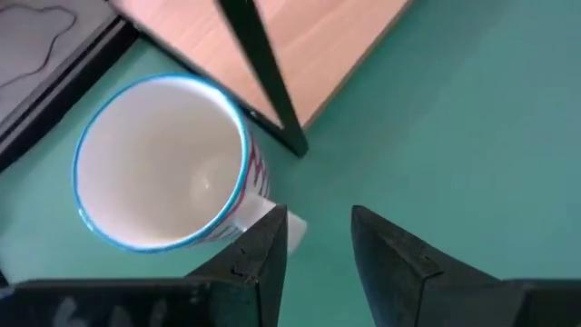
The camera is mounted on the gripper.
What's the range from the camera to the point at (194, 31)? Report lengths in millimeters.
It's about 221mm away.

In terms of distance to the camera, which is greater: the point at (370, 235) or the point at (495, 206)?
the point at (495, 206)

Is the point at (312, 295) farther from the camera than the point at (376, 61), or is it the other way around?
The farther one is the point at (376, 61).

